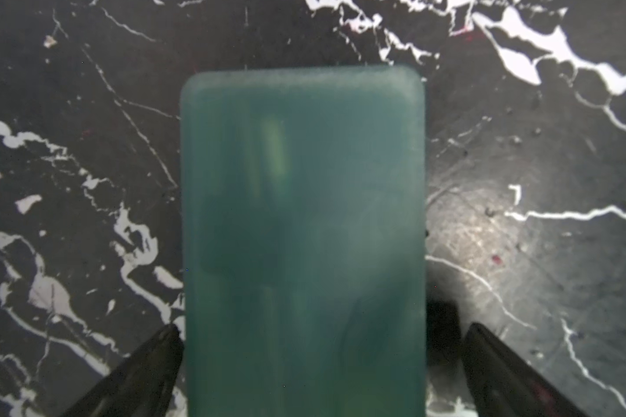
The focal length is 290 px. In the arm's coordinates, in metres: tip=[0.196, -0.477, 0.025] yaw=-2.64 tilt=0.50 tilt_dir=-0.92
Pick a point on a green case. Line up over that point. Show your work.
Green case: pixel (303, 145)
Going straight down, the gripper lands at: (325, 339)
Error right in the picture ~ -0.005 m
Error up in the picture ~ 0.056 m
Picture right, in the arm's axes = (cos(yaw), sin(yaw)) = (cos(-2.64), sin(-2.64)) = (-0.877, -0.481)
Picture up, in the arm's axes = (-sin(yaw), cos(yaw)) = (0.481, -0.877)
Move = error right * picture right + error up * picture up = -0.005 * (-0.877, -0.481) + 0.056 * (0.481, -0.877) = (0.031, -0.047) m
New position = tip + move = (0.196, -0.477) + (0.031, -0.047) = (0.227, -0.524) m
Length of the move = sqrt(0.031**2 + (-0.047)**2) = 0.056 m
Lined up before moving (within 0.02 m)? 0.056 >= 0.02, so no
